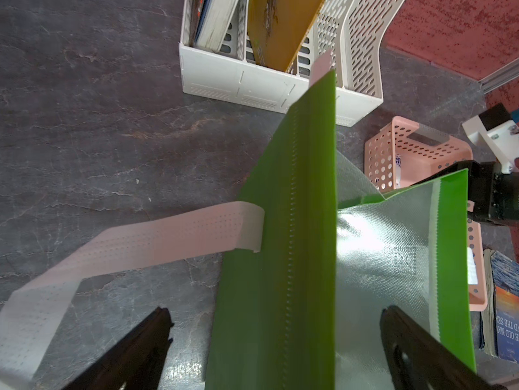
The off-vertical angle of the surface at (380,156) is 2°.
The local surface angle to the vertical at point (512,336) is 84°.
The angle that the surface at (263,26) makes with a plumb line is 0°.
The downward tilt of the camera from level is 71°.
